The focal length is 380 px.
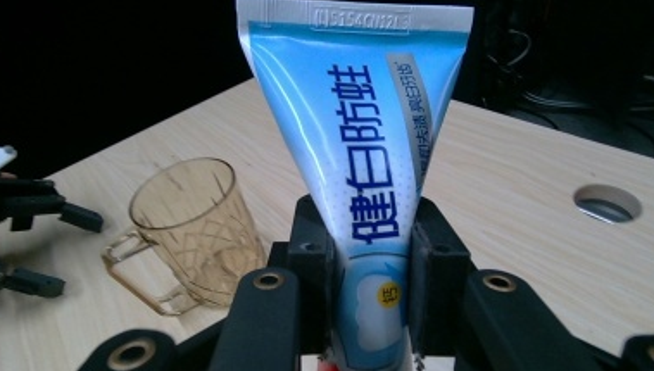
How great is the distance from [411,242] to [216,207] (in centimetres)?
18.5

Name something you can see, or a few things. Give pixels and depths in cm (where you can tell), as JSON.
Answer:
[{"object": "mug", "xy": [190, 221]}, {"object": "tube", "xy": [366, 150], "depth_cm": 8.7}]

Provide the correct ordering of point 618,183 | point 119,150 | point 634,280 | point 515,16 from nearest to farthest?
point 634,280, point 618,183, point 119,150, point 515,16

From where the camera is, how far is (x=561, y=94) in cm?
162.6

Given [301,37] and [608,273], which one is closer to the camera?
[301,37]

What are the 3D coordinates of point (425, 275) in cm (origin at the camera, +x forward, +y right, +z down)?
(7.5, 2.0, 1.8)

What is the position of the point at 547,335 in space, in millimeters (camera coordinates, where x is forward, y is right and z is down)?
(55, 33, 22)

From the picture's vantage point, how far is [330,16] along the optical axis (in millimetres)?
91

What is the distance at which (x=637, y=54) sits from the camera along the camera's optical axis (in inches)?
46.10

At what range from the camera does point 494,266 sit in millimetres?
292

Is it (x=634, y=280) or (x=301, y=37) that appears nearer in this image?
(x=301, y=37)

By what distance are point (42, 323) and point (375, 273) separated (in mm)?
374

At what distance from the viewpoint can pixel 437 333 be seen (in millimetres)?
77

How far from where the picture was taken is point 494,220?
1.074ft

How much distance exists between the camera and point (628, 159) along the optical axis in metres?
0.354

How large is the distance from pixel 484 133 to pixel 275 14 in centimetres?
38.4

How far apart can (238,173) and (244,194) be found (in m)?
0.041

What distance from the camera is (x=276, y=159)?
1.497 feet
